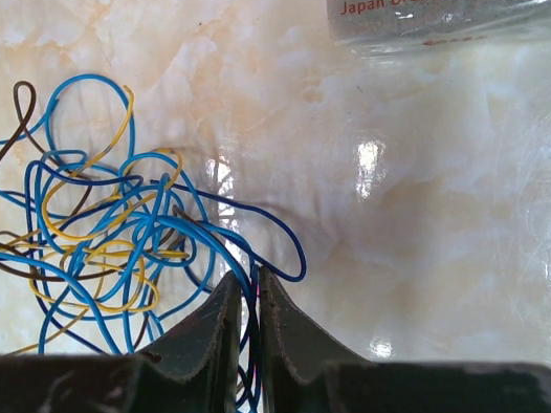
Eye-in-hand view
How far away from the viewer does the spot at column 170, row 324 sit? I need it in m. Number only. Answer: 0.192
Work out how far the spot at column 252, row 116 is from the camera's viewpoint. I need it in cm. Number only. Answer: 16.0
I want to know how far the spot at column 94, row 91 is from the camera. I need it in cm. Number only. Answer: 19.0
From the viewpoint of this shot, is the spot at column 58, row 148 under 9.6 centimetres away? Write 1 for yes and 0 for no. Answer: 0
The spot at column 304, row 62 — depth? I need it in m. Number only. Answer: 0.148
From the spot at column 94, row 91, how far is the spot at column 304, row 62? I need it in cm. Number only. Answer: 10.3
